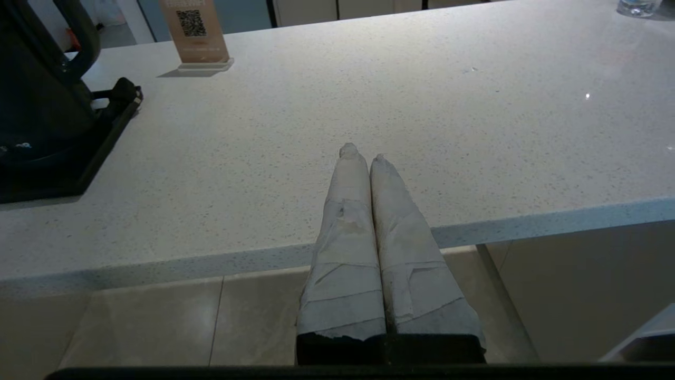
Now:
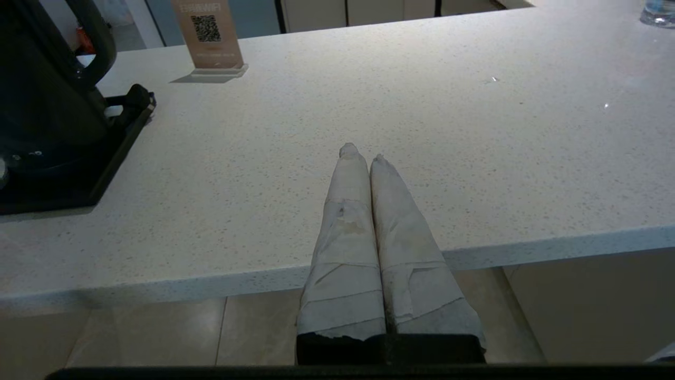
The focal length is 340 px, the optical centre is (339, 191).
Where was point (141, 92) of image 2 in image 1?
[127, 86]
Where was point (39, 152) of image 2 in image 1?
[26, 143]
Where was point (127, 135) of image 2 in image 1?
[114, 127]
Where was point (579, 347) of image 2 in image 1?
[565, 332]
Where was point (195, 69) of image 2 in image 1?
[182, 64]
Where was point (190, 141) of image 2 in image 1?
[175, 132]
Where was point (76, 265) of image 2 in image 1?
[63, 250]
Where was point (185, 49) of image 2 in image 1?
[172, 45]
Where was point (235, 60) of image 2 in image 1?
[221, 54]
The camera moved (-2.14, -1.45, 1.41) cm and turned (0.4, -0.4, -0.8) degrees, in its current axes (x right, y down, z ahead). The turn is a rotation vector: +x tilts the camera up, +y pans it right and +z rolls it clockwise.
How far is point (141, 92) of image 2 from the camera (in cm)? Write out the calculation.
In image 1: (127, 86)
Lens distortion: small
With the camera's turn undone = (127, 86) rotated by (-0.4, 0.4, 0.8) degrees = (132, 86)
Shift in x = 132 - 141 = -9 px, too small to triangulate
Depth by eye ≈ 49.9 cm
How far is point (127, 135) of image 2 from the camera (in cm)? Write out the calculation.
In image 1: (114, 127)
Lens distortion: small
With the camera's turn undone = (114, 127) rotated by (-0.4, 0.4, 0.8) degrees = (119, 127)
Shift in x = 119 - 127 = -8 px, too small to triangulate
Depth by eye ≈ 46.6 cm
